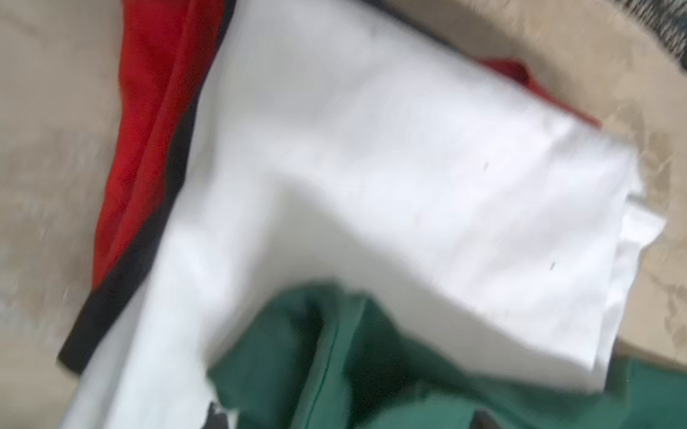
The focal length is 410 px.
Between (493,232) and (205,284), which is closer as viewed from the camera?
(205,284)

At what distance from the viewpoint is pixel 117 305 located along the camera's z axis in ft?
0.513

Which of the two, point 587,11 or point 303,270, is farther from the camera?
point 587,11

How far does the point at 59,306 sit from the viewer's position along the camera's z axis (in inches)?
7.71

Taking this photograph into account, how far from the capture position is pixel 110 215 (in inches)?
7.42

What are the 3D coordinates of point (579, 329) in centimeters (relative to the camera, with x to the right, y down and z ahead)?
(11.7, 5.3, 20.4)

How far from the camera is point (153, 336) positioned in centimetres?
14.1

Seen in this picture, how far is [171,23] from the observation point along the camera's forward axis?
0.183 m

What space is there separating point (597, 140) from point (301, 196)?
0.152m

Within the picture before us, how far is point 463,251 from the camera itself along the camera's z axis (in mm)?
184

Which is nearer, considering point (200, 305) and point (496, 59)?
point (200, 305)

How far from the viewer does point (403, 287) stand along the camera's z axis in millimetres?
173

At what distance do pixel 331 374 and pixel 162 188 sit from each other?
4.01 inches

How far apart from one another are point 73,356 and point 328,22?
155mm

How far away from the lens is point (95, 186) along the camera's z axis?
19.8 cm

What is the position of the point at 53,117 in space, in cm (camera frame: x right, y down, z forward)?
(-13.4, -4.2, 19.1)

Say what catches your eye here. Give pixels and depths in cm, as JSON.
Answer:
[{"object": "white t-shirt", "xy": [358, 157], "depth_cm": 16.7}, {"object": "red t-shirt", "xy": [146, 92], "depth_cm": 18.3}, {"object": "black cloth", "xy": [122, 298], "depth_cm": 15.7}]

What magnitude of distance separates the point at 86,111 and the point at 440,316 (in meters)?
0.185
